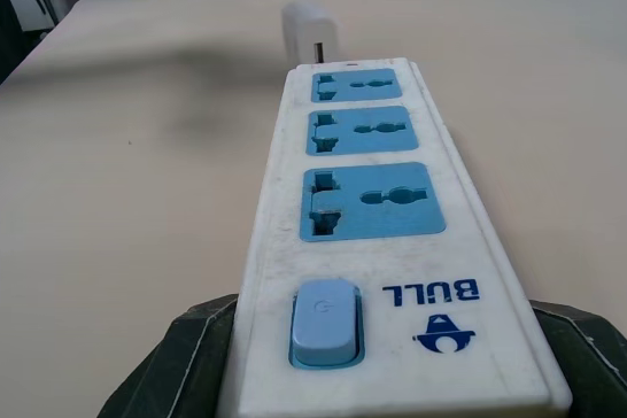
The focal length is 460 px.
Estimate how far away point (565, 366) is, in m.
0.071
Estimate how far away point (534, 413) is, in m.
0.065
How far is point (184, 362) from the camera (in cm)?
6.6
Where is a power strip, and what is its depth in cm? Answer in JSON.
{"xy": [392, 366], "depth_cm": 7.0}
